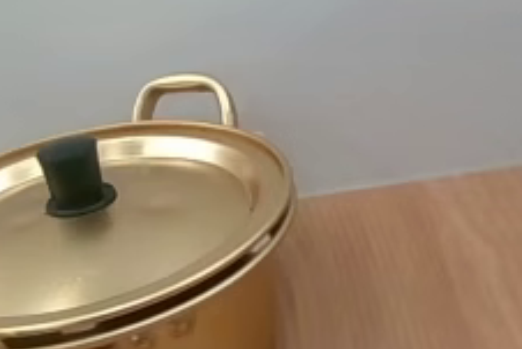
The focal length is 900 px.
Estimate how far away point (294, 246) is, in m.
0.459
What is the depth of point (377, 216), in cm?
47.5
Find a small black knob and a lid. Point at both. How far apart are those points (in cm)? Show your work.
Small black knob: pixel (81, 192), depth ≈ 34.2 cm
Lid: pixel (65, 234), depth ≈ 33.0 cm
Offset in the image plane ≈ 1.6 cm
Depth offset = 34.2 − 33.0 = 1.2 cm
Distance = √(offset in the image plane² + depth offset²) = √(1.6² + 1.2²) = 2.0 cm
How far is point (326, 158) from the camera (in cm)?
49.5
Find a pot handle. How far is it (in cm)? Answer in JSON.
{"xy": [179, 84], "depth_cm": 42.9}
